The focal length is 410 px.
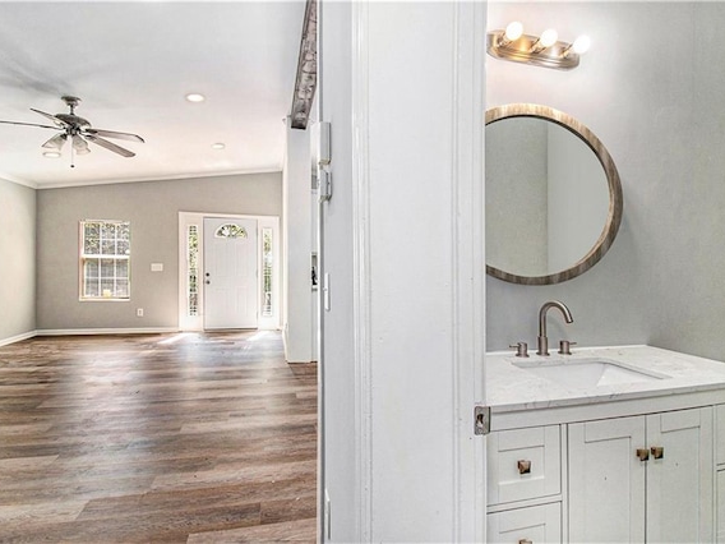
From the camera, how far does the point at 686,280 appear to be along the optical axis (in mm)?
1766

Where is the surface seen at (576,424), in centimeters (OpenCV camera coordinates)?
(57, 41, 109)

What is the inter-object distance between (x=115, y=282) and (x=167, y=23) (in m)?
5.56

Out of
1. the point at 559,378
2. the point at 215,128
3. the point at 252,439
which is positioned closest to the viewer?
the point at 559,378

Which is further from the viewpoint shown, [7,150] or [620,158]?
[7,150]

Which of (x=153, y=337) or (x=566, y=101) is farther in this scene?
(x=153, y=337)

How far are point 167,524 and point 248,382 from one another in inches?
87.1

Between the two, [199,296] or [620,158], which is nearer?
[620,158]

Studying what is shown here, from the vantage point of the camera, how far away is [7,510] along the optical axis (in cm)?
182

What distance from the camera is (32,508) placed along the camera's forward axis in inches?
72.0

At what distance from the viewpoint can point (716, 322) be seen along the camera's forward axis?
70.4 inches

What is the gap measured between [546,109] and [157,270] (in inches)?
274

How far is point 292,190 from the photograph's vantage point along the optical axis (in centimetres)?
470

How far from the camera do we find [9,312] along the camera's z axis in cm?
600

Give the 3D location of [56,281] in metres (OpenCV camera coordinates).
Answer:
(-5.05, 0.16, 6.75)

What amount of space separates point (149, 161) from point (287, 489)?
18.5 ft

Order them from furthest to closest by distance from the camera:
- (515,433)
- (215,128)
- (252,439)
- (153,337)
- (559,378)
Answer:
(153,337) > (215,128) > (252,439) > (559,378) > (515,433)

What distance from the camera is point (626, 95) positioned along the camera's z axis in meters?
1.71

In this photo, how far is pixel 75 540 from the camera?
162 centimetres

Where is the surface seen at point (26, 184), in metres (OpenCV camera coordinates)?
(-5.27, -1.37, 6.39)

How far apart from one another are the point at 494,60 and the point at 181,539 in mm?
2258

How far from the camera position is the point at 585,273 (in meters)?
1.70

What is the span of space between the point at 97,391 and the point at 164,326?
143 inches
